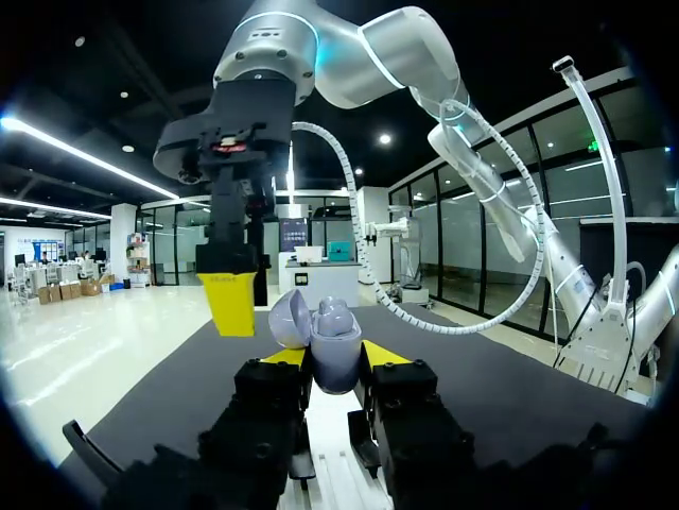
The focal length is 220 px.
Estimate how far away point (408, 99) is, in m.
2.158
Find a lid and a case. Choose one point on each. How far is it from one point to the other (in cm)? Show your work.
Lid: at (290, 319), depth ~ 10.2 cm
Case: at (335, 345), depth ~ 9.5 cm
Difference across the image ~ 2.4 cm
Depth difference = 10.2 - 9.5 = 0.7 cm
Total distance = sqrt(difference across the image**2 + depth difference**2) = sqrt(2.4**2 + 0.7**2) = 2.5 cm
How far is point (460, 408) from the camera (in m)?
0.203
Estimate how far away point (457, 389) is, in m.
0.245
